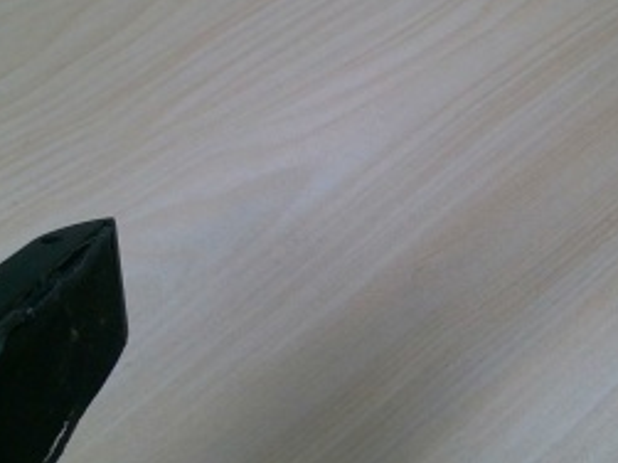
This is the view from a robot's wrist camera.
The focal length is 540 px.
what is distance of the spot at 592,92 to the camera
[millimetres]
Estimated at 227 mm.
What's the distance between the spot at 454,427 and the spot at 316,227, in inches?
Straight line: 3.4 in.
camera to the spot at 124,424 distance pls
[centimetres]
18.2 cm.
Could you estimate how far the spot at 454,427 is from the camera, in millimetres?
179 mm from the camera.
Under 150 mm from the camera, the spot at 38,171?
no
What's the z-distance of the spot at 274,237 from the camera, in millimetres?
Somewhere near 206 mm.
